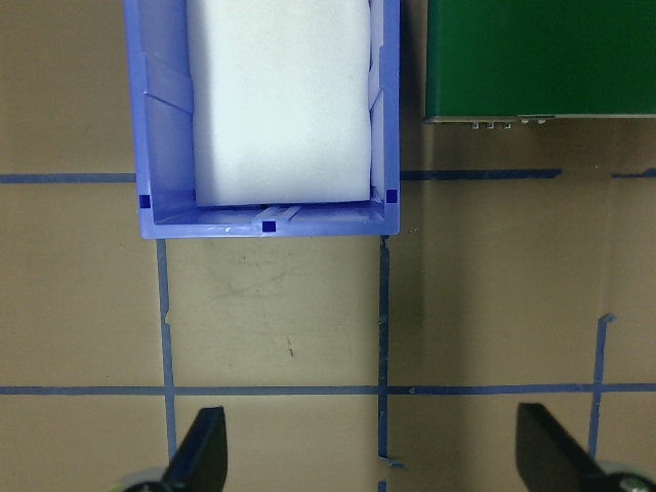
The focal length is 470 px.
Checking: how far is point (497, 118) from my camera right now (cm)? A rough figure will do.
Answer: 40 centimetres
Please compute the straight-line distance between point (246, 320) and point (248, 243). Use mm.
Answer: 85 millimetres
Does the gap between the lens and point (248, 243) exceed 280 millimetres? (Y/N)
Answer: Y
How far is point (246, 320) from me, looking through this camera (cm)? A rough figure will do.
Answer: 52 centimetres
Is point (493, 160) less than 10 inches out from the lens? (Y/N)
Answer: N
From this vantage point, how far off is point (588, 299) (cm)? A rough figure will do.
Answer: 50 centimetres
